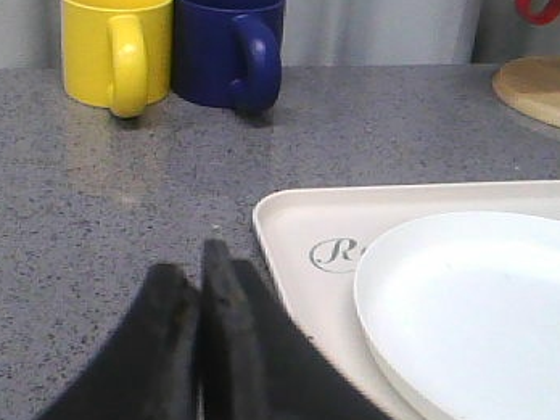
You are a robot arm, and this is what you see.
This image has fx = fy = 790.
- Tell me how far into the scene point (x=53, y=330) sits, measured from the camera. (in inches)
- Approx. 14.9 inches
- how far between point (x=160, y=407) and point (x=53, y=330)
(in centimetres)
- Approx. 31.7 centimetres
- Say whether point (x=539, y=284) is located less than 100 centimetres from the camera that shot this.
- Yes
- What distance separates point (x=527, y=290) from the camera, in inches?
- Approx. 17.6 inches
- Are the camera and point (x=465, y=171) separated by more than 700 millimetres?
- No
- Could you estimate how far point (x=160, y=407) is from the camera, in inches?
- Approx. 3.1 inches
